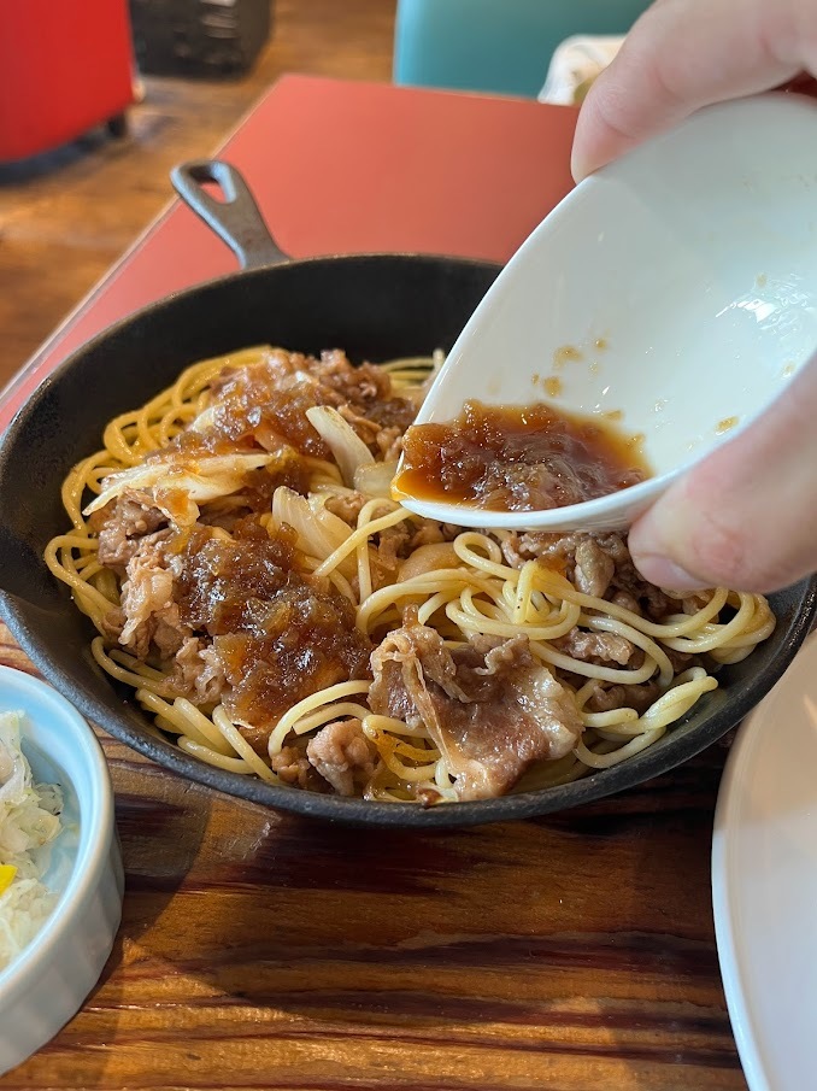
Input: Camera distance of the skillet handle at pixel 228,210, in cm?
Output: 43.8
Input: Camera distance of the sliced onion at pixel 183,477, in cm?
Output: 37.0
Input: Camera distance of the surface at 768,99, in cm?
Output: 33.6
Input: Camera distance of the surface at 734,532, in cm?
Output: 28.3
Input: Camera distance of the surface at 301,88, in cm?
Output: 65.1
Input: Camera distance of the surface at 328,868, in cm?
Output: 32.4
